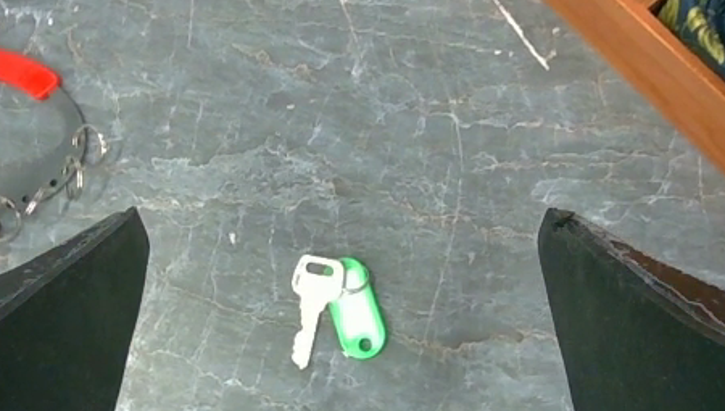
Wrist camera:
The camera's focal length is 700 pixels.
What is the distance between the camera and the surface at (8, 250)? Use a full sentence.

From the lens, the surface at (8, 250) is about 35.0 cm away.

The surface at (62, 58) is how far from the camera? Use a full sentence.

Seen from the camera, the surface at (62, 58) lies at a depth of 37.4 cm.

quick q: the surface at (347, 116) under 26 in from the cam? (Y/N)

Y.

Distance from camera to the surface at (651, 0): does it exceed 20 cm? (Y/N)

Y.

